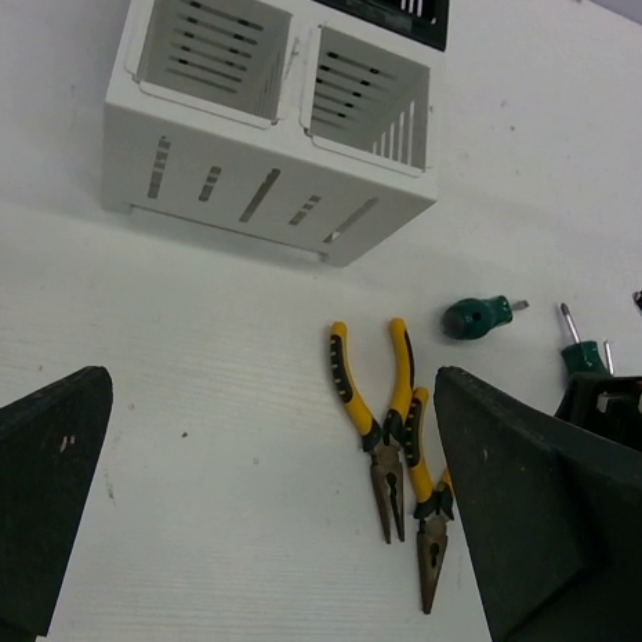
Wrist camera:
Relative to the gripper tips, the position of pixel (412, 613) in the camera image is lower.
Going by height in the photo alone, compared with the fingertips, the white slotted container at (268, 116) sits higher.
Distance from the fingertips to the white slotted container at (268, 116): 8 in.
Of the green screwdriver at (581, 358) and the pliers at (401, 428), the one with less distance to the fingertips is the pliers.
